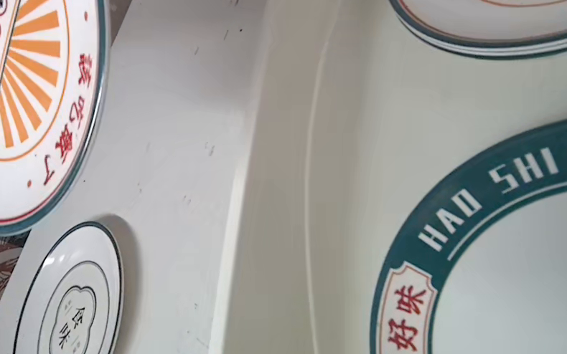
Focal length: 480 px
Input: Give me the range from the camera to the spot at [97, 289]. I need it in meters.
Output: Roughly 0.438 meters.
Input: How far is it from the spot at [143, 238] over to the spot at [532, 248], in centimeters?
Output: Around 30.1 centimeters, point to point.
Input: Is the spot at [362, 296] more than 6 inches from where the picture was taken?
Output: Yep.
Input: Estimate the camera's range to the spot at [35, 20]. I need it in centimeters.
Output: Close to 18.5 centimeters.
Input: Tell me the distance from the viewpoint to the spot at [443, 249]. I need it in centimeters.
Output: About 25.6 centimeters.
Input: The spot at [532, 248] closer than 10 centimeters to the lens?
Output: Nope.
